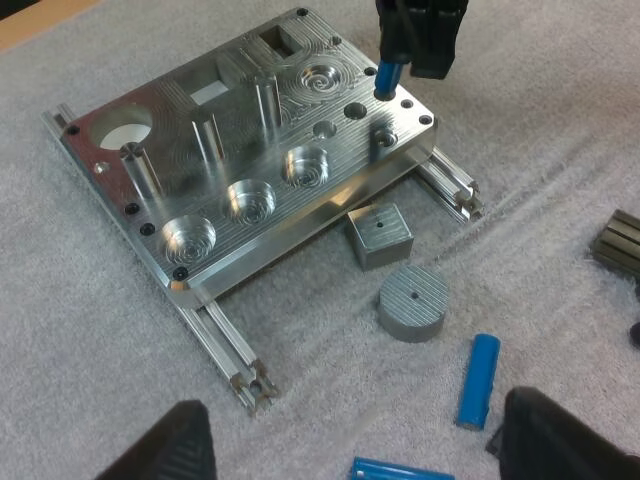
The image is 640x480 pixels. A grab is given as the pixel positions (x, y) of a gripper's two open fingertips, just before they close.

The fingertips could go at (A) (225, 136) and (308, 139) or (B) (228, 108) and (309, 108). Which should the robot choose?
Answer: B

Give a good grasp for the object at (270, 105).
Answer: [[242, 125], [293, 94]]

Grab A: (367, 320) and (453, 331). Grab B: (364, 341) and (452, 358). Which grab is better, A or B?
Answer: A

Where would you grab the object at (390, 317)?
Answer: [[365, 297], [458, 318]]

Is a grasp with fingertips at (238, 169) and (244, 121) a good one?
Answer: No

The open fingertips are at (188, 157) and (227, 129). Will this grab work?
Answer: Yes

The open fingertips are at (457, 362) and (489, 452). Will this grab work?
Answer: No

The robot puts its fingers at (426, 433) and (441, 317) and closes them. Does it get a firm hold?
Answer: No

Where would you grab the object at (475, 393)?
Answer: [[448, 374], [507, 392]]

